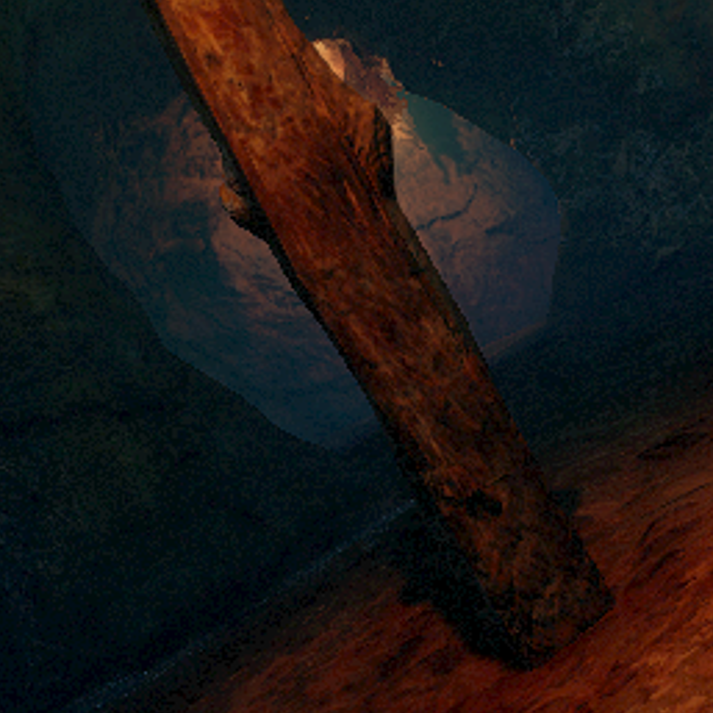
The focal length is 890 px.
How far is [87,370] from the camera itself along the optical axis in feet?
19.2

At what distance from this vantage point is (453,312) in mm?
2332

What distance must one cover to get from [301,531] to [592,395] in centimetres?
205

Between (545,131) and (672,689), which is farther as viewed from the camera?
(545,131)

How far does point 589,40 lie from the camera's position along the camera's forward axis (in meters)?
8.00

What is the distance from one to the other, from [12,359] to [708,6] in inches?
248

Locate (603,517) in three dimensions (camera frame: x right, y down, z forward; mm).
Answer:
(823, 532, 2832)

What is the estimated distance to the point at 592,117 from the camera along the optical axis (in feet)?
30.8

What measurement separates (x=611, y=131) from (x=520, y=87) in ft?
4.47

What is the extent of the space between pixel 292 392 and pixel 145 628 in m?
9.93

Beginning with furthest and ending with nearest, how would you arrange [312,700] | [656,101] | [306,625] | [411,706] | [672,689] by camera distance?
[656,101] > [306,625] > [312,700] > [411,706] > [672,689]

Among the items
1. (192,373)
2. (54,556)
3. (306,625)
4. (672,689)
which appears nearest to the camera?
(672,689)

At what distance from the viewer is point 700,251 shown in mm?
7618

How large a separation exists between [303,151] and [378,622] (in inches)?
71.8

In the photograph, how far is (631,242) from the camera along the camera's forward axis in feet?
30.9

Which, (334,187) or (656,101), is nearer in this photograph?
(334,187)

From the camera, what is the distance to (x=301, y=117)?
6.68 ft

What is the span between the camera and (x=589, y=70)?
827cm

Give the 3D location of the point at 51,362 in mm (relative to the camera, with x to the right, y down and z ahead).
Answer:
(-1807, 34, 5863)

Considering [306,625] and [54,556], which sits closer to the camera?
[306,625]

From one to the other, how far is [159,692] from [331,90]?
9.25 feet

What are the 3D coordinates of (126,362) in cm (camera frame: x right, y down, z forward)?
(-141, 4, 603)

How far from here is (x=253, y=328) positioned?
49.2ft
